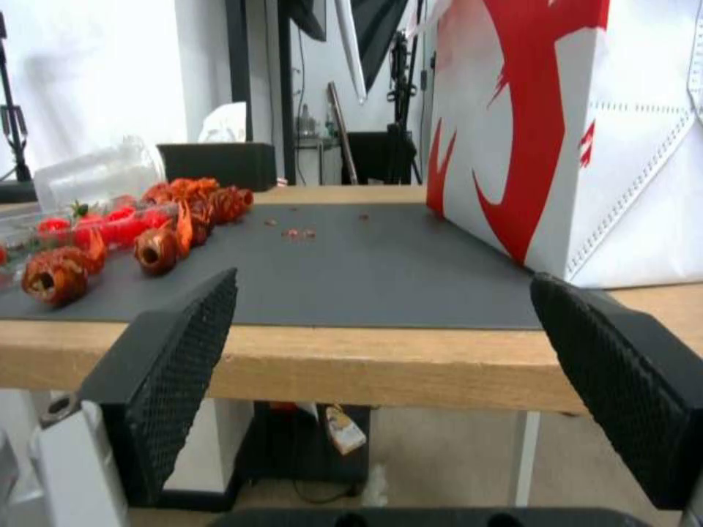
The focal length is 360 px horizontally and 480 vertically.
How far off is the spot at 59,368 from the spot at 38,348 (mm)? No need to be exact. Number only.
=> 15
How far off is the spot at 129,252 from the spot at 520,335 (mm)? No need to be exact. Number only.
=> 360
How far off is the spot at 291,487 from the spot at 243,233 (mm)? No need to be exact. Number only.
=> 917
